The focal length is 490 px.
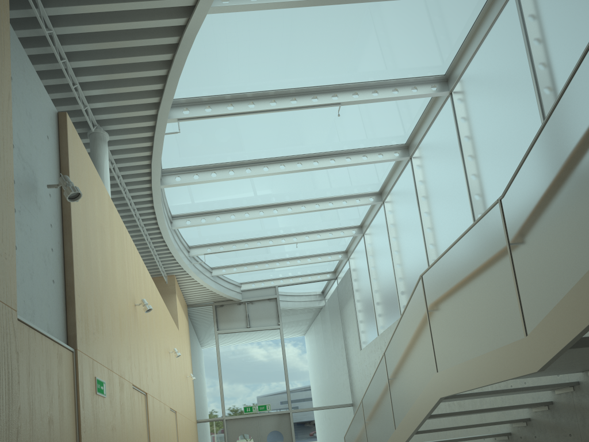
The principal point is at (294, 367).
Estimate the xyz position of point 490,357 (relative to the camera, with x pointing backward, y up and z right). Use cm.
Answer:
(-373, 8, 150)

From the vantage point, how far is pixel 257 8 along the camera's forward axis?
5.13 meters

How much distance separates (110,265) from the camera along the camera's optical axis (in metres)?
5.20

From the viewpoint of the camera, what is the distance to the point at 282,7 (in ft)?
17.0

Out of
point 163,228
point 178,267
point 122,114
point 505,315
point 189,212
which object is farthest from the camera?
point 178,267

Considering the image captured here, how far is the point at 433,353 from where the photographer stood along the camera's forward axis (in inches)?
189

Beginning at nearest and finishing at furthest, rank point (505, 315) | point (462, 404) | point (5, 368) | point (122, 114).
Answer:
point (5, 368) → point (505, 315) → point (122, 114) → point (462, 404)

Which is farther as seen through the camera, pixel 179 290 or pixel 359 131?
pixel 179 290

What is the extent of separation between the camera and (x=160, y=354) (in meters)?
8.23

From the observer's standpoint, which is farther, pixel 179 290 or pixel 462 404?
pixel 179 290

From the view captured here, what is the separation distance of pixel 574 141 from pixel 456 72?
5.19 meters

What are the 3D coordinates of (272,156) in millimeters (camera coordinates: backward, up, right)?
(-8395, 3615, -371)

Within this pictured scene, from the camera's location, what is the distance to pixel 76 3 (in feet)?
14.5

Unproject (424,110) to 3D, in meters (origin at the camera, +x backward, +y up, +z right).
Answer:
(-7.86, 4.13, 2.10)

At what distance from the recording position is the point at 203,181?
8.33 m

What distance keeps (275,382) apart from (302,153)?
24.9ft

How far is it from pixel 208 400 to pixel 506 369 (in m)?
11.7

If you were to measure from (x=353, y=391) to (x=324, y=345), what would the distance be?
5.59ft

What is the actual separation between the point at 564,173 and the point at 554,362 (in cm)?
153

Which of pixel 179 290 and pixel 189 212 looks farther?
pixel 179 290

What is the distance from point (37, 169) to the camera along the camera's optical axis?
11.6ft

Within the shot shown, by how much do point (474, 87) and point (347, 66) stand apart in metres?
1.72

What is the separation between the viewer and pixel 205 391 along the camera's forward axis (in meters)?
14.5
